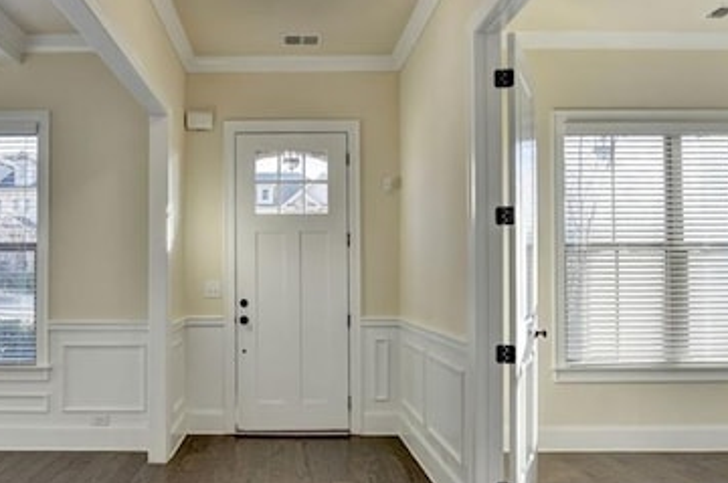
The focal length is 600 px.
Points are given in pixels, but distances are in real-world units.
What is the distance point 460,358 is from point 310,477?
1264 mm

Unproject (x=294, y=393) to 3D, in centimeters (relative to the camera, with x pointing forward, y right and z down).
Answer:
(453, -55, 117)

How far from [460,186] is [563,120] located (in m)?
1.62

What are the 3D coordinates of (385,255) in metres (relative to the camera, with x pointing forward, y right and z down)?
(4.70, 0.14, 0.12)

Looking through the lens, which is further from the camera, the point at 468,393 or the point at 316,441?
the point at 316,441

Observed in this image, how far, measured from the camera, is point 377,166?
4.74 metres

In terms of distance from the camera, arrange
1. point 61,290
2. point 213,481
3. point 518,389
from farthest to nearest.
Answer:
point 61,290
point 213,481
point 518,389

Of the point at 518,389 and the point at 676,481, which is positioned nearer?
the point at 518,389

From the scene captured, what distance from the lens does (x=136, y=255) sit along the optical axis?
423cm

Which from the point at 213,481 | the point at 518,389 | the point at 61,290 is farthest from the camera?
the point at 61,290

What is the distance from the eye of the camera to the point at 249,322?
14.8 feet

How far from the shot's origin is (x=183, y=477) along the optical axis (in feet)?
11.4

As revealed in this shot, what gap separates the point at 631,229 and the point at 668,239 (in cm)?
25

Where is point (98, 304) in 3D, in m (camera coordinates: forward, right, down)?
(4.15, -1.94, 0.46)

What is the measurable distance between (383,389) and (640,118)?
2629mm

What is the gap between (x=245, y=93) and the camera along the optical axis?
466cm

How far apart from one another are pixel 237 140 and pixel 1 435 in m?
2.77

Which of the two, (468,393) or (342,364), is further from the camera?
(342,364)

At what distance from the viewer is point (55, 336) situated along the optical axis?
4.08 m

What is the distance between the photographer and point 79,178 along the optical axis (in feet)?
13.8

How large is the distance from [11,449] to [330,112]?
342 cm

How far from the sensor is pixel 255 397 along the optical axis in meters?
4.49

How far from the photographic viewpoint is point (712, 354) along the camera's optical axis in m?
4.40
